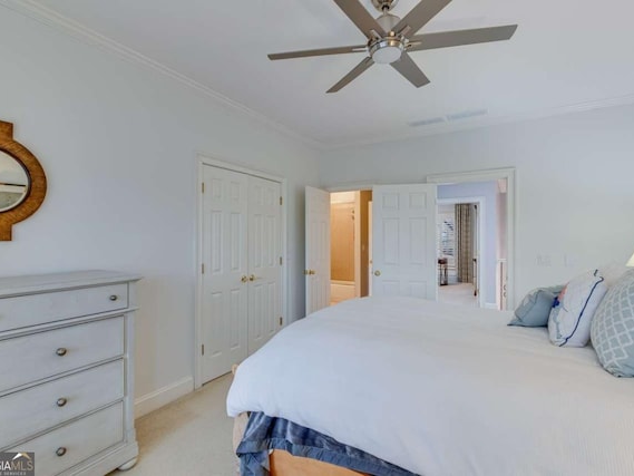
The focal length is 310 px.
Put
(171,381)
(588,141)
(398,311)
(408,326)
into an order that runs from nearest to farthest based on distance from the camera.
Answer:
(408,326) < (398,311) < (171,381) < (588,141)

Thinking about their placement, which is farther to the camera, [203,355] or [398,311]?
[203,355]

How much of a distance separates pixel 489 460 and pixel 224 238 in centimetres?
263

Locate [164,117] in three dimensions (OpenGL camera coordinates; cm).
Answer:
(-124, 98, -257)

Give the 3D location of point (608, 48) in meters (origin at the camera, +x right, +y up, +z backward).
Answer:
(2.05, 1.33, -2.20)

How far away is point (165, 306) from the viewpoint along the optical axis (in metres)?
2.57

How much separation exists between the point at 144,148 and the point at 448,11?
7.43 feet

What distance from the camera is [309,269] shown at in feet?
13.4

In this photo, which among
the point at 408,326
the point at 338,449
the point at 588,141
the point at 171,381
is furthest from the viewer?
the point at 588,141

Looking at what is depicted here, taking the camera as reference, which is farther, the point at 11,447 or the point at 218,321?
the point at 218,321

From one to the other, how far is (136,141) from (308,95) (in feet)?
5.07

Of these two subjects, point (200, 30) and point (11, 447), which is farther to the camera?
point (200, 30)

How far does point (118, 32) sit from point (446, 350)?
8.99 feet

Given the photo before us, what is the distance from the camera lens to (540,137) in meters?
3.35

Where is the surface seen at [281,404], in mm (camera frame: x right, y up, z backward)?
(-160, -744, -1412)

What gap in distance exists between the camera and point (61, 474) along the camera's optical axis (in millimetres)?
1544

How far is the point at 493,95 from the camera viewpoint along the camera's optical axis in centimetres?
294

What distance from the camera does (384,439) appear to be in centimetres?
119

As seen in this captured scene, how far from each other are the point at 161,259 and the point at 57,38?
1556mm

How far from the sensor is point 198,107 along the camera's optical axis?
2.86 meters

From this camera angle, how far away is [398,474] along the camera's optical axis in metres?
1.21

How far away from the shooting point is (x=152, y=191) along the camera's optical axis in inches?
97.1

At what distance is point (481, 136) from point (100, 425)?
13.9 ft
